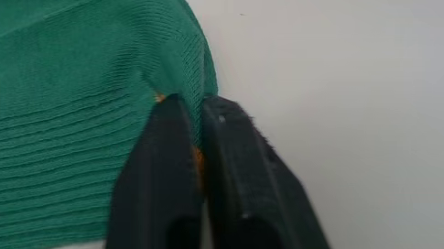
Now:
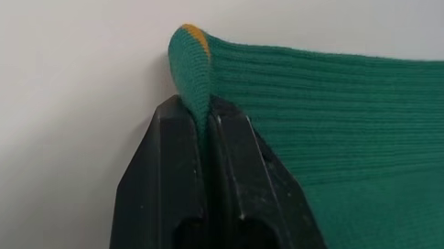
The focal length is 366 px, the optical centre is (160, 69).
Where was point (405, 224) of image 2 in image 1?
out of view
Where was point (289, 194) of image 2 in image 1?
on the gripper
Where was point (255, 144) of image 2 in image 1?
on the gripper
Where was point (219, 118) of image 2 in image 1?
on the gripper
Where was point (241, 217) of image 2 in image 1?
on the gripper
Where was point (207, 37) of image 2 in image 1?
moved
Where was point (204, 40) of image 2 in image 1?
moved
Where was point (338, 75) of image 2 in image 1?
out of view
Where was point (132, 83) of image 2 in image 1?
out of view
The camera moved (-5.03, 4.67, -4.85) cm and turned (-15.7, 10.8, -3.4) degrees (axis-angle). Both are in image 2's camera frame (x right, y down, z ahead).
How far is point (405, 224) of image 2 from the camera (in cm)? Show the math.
In image 1: out of view, so can't triangulate
Depth ≈ 9.9 cm
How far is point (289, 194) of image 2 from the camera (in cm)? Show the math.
In image 1: it moves with the camera, so can't triangulate
Depth ≈ 6.3 cm
